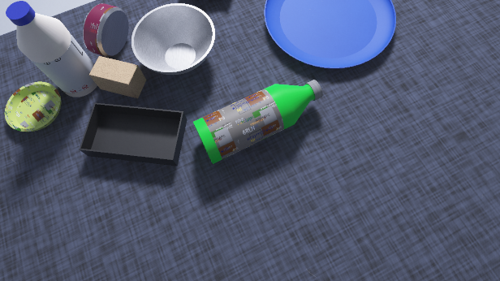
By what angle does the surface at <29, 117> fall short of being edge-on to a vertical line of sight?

90 deg

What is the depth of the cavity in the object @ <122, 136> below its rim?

3.0 centimetres

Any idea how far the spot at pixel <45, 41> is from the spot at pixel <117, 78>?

11.1 centimetres

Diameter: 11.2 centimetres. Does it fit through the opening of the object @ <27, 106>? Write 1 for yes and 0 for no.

0

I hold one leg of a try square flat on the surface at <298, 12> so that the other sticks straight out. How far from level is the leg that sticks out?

90 deg

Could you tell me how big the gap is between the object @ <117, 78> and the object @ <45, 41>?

0.9 centimetres

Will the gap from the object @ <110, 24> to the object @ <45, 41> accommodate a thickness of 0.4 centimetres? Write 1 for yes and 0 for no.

1

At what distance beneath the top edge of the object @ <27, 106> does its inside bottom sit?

1.3 centimetres

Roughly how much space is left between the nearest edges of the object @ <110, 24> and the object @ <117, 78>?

1.0 centimetres

